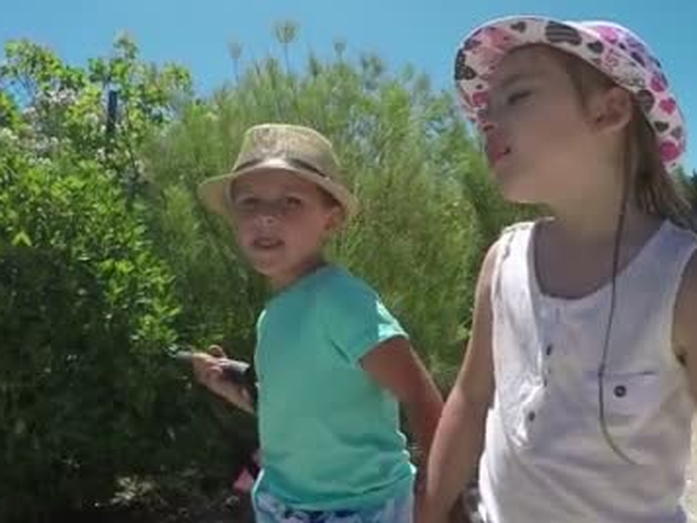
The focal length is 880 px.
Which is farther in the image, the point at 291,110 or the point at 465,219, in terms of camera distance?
the point at 465,219

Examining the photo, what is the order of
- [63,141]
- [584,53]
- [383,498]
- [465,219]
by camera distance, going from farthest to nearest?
[465,219], [63,141], [383,498], [584,53]

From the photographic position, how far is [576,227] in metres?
1.60

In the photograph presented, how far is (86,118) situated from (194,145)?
1.47m

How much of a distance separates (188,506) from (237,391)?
2235 mm

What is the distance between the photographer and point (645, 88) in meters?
1.47

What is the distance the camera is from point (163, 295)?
3.98 meters

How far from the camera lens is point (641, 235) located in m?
1.47

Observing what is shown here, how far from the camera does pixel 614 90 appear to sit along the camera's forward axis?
1.49 meters

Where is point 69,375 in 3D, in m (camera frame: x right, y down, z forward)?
(-1.13, 0.46, 3.64)

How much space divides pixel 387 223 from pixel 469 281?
55.9 inches

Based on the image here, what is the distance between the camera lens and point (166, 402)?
13.2ft

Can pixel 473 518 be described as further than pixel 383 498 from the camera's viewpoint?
No

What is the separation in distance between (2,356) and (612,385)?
2.78 meters

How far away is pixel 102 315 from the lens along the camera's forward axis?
367cm

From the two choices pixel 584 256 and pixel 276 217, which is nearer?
pixel 584 256

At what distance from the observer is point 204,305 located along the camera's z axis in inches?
177

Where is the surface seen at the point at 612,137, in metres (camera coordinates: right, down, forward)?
(0.46, -0.22, 1.53)

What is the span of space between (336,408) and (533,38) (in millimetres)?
965

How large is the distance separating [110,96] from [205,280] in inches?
83.1

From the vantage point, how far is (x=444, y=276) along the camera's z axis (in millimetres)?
5386

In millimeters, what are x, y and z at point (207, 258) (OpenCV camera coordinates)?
(-718, -16, 4545)

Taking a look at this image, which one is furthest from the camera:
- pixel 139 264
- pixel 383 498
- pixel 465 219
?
pixel 465 219
